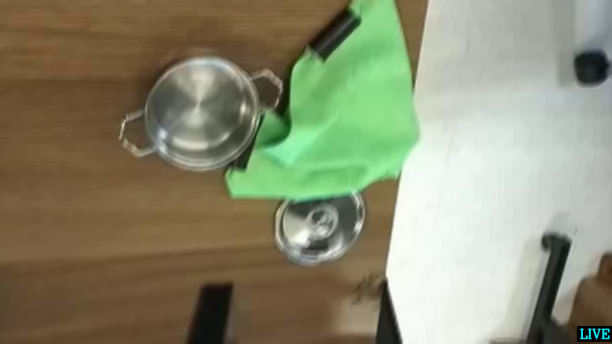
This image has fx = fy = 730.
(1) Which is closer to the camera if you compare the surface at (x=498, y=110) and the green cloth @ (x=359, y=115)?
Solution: The green cloth @ (x=359, y=115).
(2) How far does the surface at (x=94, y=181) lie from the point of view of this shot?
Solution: 664 millimetres.
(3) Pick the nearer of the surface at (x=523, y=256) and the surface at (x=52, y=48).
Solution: The surface at (x=52, y=48).
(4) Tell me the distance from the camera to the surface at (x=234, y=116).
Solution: 670 millimetres.
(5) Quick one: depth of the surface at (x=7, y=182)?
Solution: 643 millimetres.
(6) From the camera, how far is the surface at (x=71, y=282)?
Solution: 696 millimetres.
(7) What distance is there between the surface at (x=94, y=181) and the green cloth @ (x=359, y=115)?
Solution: 249 millimetres.
